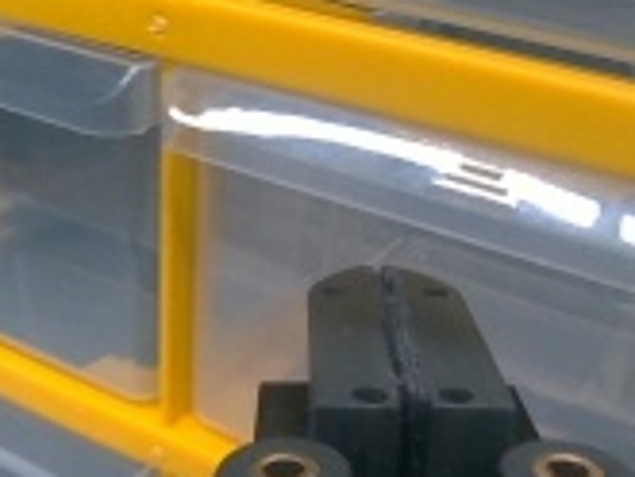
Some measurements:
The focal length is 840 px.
pixel <236, 321> distance from viewpoint: 172 millimeters
distance from camera to pixel <344, 209>: 150 millimeters
depth at pixel <548, 317>: 139 millimeters
closer to camera (pixel <586, 132> vs pixel <255, 294>): pixel <586, 132>
